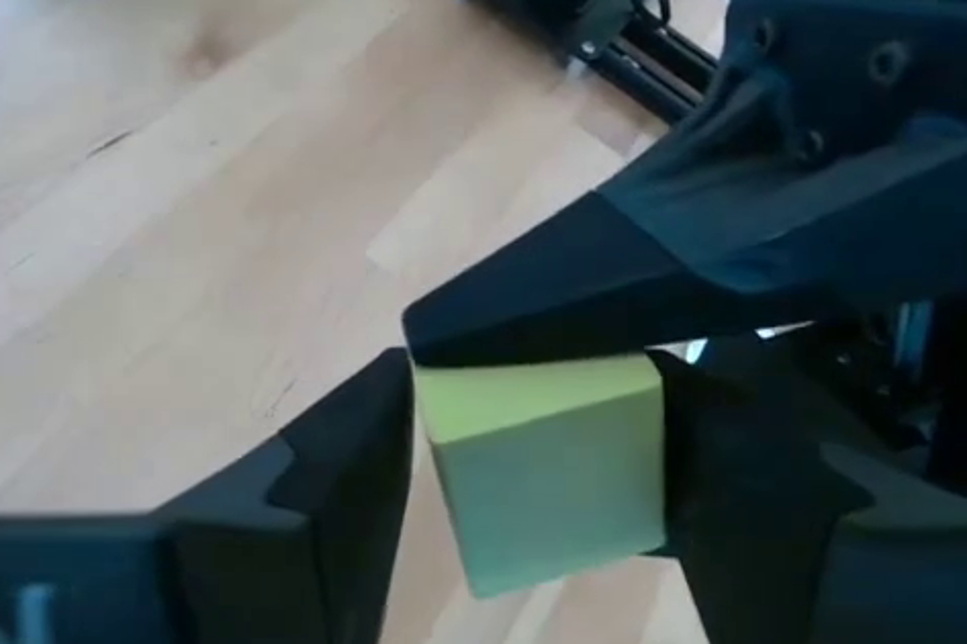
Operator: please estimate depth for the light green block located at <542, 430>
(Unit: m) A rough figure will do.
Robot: 0.09
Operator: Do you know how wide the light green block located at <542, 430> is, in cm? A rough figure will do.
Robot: 3
